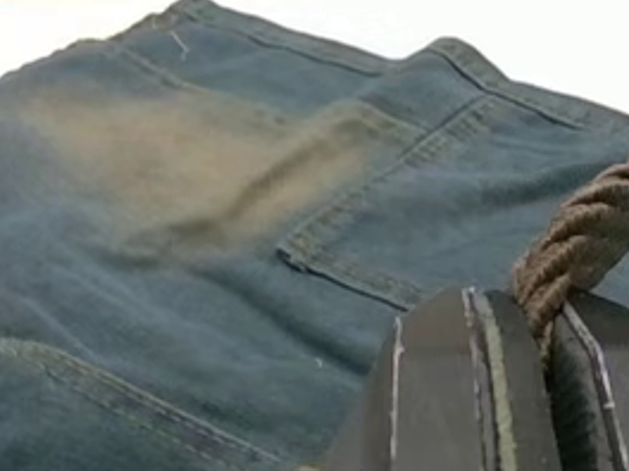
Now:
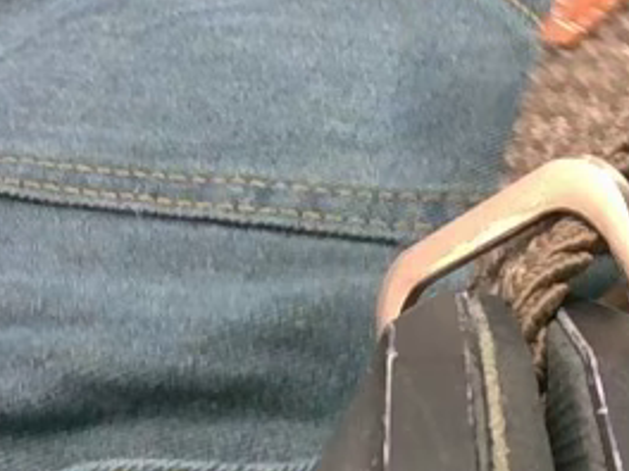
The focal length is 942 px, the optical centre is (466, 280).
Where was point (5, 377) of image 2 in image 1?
hidden
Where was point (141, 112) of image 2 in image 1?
hidden
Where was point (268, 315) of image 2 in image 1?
hidden
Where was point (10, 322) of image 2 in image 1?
hidden
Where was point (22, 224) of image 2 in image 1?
hidden
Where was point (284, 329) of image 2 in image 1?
out of view
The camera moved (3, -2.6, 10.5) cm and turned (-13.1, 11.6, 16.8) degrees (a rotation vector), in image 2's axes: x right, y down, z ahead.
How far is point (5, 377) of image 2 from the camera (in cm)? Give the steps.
In image 1: hidden, so can't triangulate
Estimated depth: about 16.5 cm
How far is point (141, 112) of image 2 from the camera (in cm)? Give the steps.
In image 1: hidden, so can't triangulate
Estimated depth: about 21.4 cm
